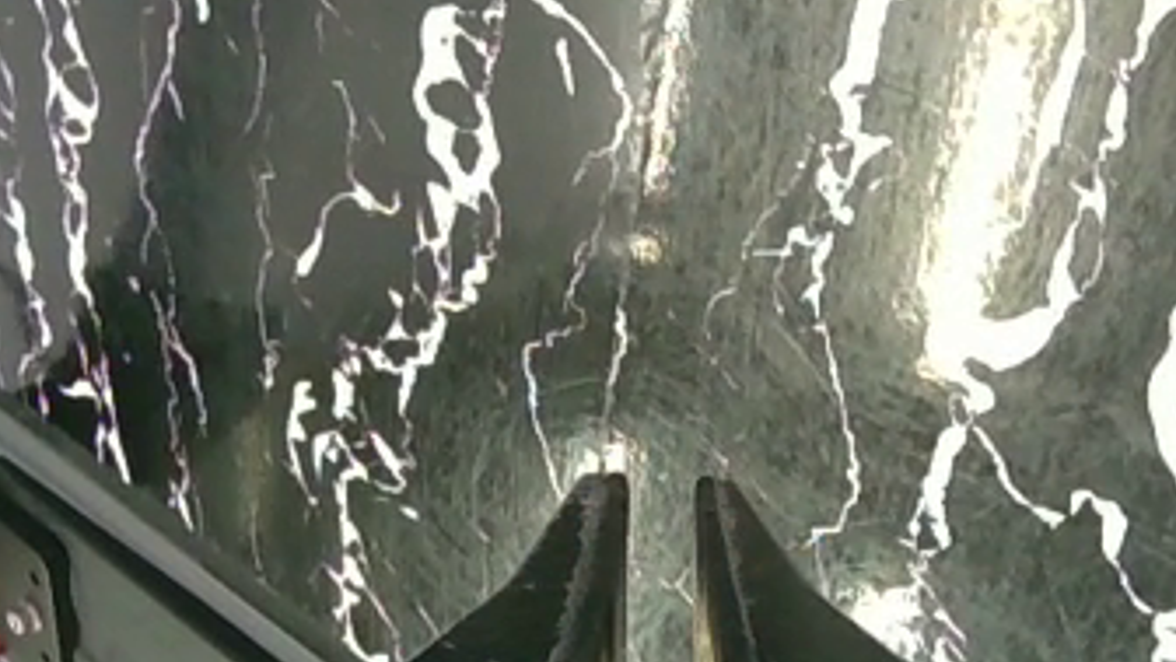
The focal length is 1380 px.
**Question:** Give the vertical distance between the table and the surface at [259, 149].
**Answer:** 0.0 cm

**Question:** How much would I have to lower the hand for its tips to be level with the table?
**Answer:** 10.4 cm

